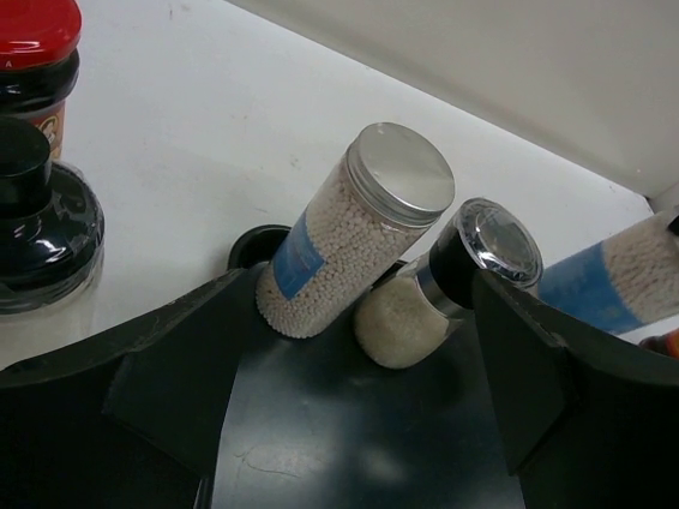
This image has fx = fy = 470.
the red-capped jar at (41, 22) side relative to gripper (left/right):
left
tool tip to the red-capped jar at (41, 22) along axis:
9.9cm
